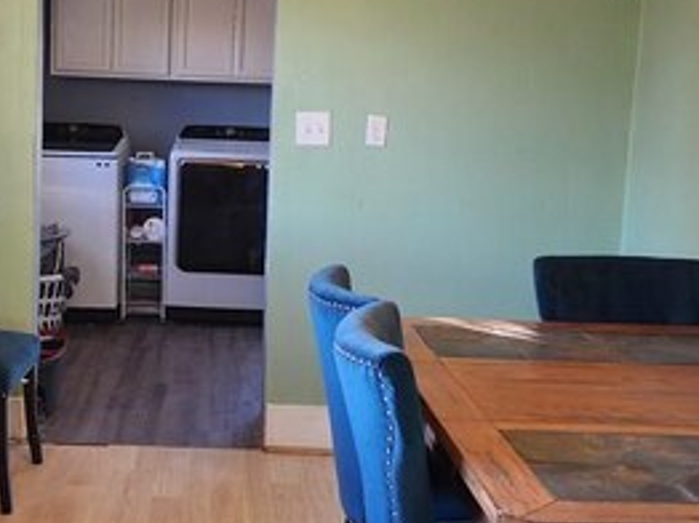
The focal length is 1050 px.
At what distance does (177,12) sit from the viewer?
5.82 m

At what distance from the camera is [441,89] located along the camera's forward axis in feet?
12.0

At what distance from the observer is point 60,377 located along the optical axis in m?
4.49

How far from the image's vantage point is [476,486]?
1622mm

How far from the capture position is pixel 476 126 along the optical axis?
3690mm

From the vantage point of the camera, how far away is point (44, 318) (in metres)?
4.58

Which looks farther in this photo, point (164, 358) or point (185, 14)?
point (185, 14)

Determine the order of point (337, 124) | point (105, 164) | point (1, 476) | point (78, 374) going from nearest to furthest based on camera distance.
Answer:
1. point (1, 476)
2. point (337, 124)
3. point (78, 374)
4. point (105, 164)

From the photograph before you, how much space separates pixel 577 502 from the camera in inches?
61.0

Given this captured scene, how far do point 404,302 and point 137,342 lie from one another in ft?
6.38

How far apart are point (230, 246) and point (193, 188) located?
0.38 m

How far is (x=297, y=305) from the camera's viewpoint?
3.69 meters

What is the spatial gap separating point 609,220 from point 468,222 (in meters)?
0.48

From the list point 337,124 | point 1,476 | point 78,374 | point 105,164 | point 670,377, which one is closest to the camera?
point 670,377

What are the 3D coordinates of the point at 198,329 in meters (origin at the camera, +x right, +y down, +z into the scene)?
(-0.82, 0.37, 5.63)

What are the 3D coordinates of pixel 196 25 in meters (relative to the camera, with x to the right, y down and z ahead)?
(-0.87, -1.34, 5.84)

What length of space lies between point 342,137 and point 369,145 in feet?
0.32

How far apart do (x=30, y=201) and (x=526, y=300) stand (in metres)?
1.77

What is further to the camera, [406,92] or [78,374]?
[78,374]

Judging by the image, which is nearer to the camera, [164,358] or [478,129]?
[478,129]

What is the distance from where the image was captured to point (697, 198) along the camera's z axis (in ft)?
10.5

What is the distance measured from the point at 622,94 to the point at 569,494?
2410mm

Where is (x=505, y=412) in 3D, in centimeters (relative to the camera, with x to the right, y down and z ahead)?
(27, 27, 196)
